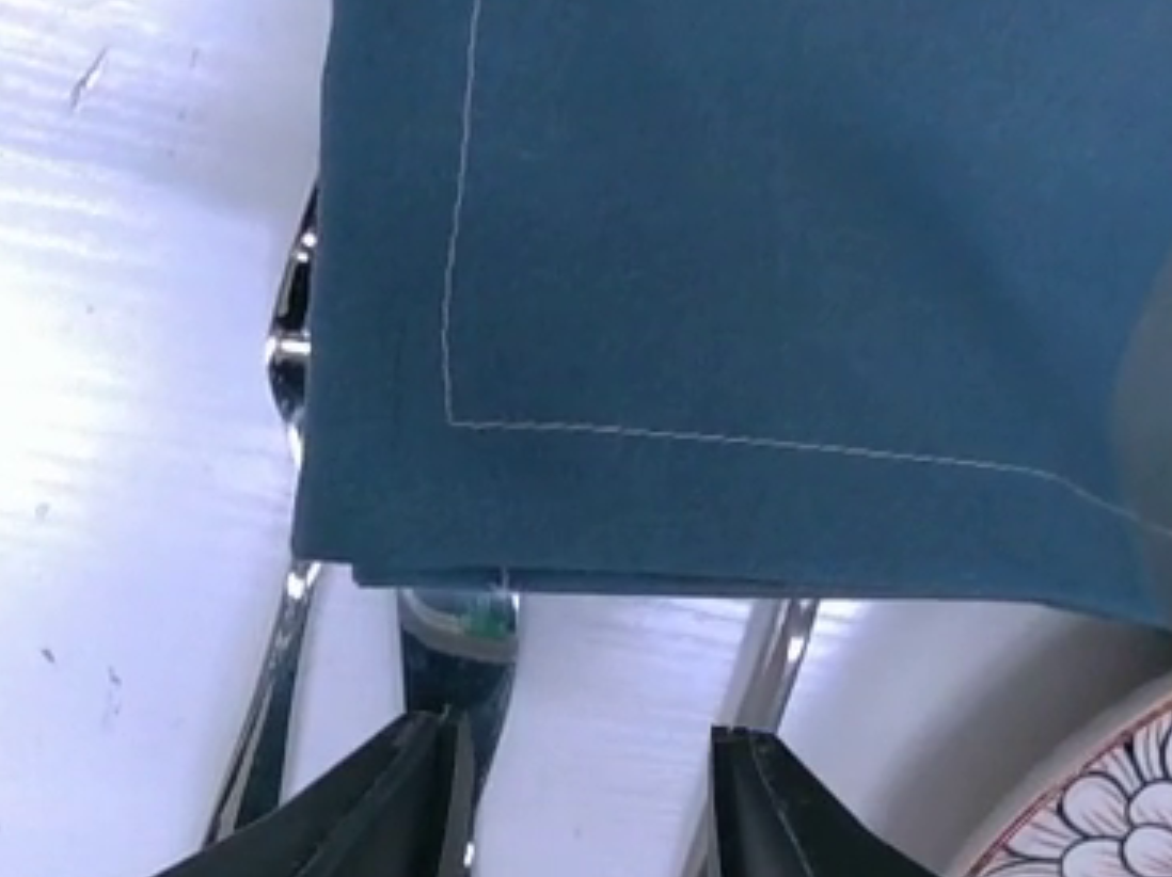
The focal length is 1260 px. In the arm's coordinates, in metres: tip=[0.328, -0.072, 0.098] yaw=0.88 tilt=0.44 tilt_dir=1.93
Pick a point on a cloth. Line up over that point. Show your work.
Cloth: pixel (1112, 222)
Where the gripper would land: (532, 605)
Gap right in the image ≈ 0.111 m
Gap up in the image ≈ 0.040 m
Image right, in the arm's axes = (cos(yaw), sin(yaw)) = (cos(0.88), sin(0.88)) = (0.637, 0.771)
Image up, in the arm's axes = (-sin(yaw), cos(yaw)) = (-0.771, 0.637)
Move = gap right * image right + gap up * image up = 0.111 * (0.637, 0.771) + 0.040 * (-0.771, 0.637) = (0.040, 0.111) m
Target = tip + move = (0.328, -0.072) + (0.040, 0.111) = (0.368, 0.039) m
Length of the move = sqrt(0.040^2 + 0.111^2) = 0.118 m
Lined up to begin with (within 0.02 m)? 0.118 >= 0.02, so no
